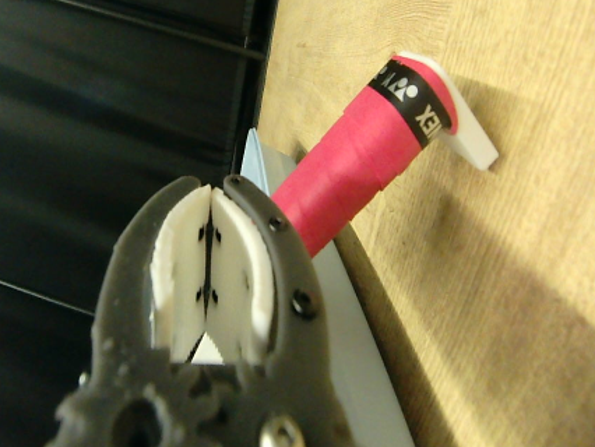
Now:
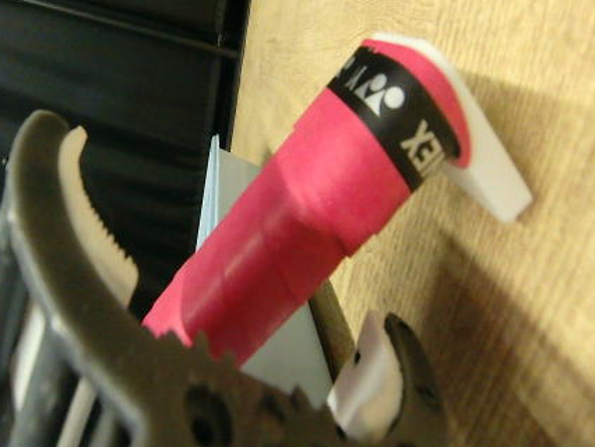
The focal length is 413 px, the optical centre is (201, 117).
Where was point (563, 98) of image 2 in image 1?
[520, 95]
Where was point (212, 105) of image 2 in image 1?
[237, 103]
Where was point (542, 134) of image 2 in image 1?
[507, 117]
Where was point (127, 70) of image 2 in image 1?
[159, 68]
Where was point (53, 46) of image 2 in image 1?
[92, 44]
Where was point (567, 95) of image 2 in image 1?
[522, 93]
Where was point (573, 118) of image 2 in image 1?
[525, 106]
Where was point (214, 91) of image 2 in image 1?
[239, 89]
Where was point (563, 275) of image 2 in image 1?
[515, 199]
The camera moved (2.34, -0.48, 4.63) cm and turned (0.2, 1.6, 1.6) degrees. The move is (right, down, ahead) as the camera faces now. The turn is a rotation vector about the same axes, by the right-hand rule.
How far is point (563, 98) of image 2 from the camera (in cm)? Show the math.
In image 1: (520, 95)
Lens distortion: small
Corrected for the turn = (520, 95) rotated by (-0.2, -1.6, -1.6) degrees = (501, 88)
Parallax in x = 501 − 563 = -62 px
Pixels from centre = 501 − 201 = 300 px
Depth = (focal length × move right − pixels from centre × move ahead) / parallax = (413 × 2.34 − 300 × 4.63) / (-62) = (966.42 − 1389) / (-62) = -422.58 / (-62) = 6.8 cm
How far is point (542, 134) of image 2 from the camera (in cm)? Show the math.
In image 1: (507, 117)
Lens distortion: small
Corrected for the turn = (507, 117) rotated by (-0.2, -1.6, -1.6) degrees = (489, 110)
Parallax in x = 489 − 542 = -53 px
Pixels from centre = 489 − 201 = 288 px
Depth = (focal length × move right − pixels from centre × move ahead) / parallax = (413 × 2.34 − 288 × 4.63) / (-53) = (966.42 − 1333.44) / (-53) = -367.02 / (-53) = 6.9 cm
